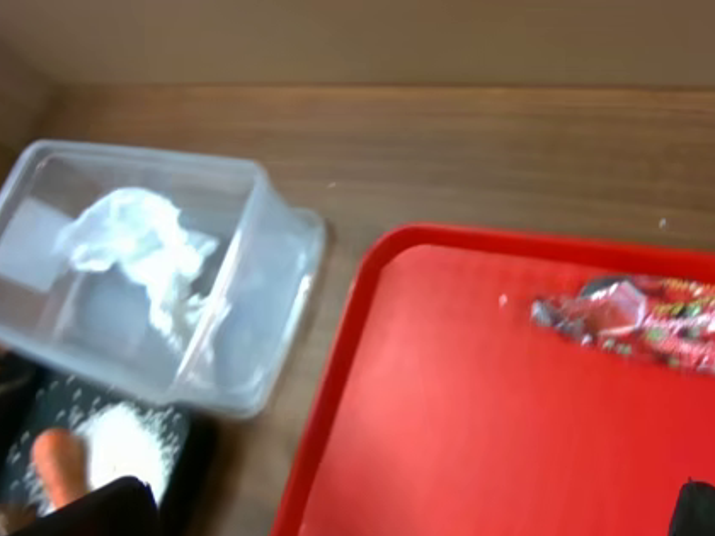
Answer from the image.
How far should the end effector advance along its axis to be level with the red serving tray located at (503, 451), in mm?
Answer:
About 220 millimetres.
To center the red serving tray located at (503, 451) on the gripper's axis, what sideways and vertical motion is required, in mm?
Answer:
It's 59 millimetres right and 168 millimetres down in the gripper's frame.
